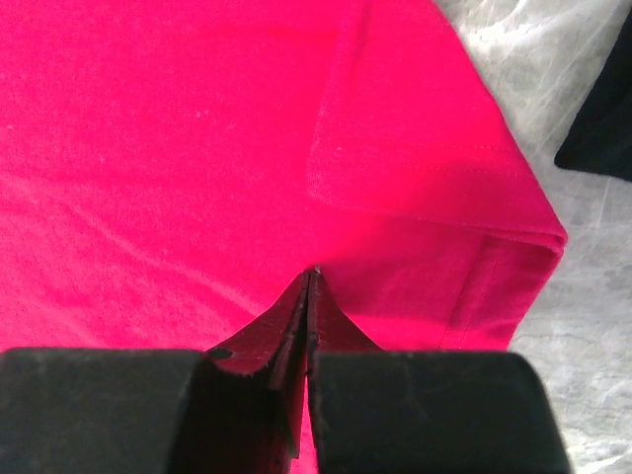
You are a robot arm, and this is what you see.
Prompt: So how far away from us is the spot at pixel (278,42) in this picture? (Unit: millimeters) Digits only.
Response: 114

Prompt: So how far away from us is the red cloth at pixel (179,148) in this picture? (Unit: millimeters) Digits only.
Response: 137

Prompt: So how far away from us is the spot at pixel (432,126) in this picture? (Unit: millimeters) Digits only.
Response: 118

